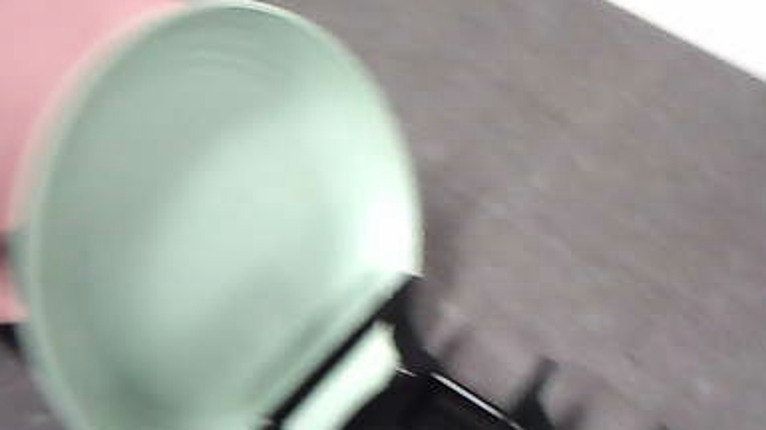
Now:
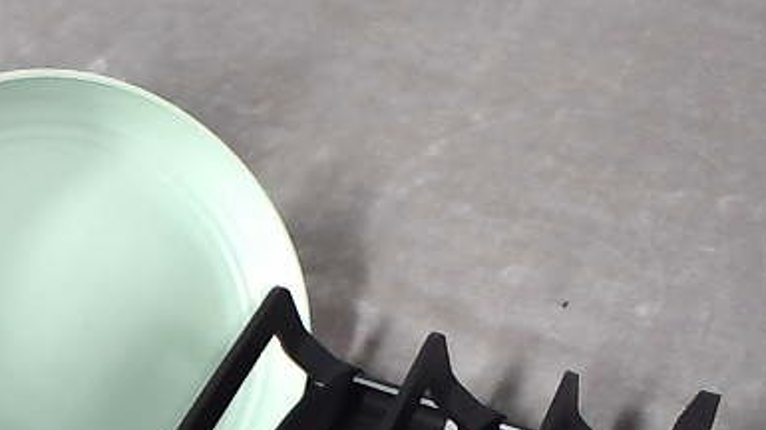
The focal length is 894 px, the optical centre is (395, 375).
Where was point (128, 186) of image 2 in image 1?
[290, 136]
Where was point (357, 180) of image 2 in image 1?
[463, 188]
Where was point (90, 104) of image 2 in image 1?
[289, 50]
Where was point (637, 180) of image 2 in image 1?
[719, 266]
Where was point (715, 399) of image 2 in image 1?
out of view
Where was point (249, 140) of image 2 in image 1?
hidden
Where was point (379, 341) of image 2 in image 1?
[458, 346]
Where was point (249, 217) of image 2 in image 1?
[384, 198]
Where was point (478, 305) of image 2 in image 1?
[555, 339]
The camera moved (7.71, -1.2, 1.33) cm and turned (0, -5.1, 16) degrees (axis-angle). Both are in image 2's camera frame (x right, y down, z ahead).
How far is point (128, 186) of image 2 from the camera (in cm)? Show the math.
Same point in image 1: (290, 136)
Lens distortion: small
Corrected for the turn = (290, 136) rotated by (0, 5.1, -16) degrees = (308, 165)
Disparity in x = 308 - 128 = 180 px
Pixels from centre = 308 - 395 = -87 px
Depth = (focal length * move right - pixels from centre * move ahead) / disparity = (894 * 7.71 - (-87) * 1.33) / 180 = (6892.74 - (-115.71)) / 180 = 7008.45 / 180 = 38.9 cm
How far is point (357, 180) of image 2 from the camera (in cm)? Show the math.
Same point in image 1: (463, 188)
Lens distortion: small
Corrected for the turn = (463, 188) rotated by (0, 5.1, -16) degrees = (488, 164)
Disparity in x = 488 - 357 = 131 px
Pixels from centre = 488 - 395 = 93 px
Depth = (focal length * move right - pixels from centre * move ahead) / disparity = (894 * 7.71 - 93 * 1.33) / 131 = (6892.74 - 123.69) / 131 = 6769.05 / 131 = 51.7 cm
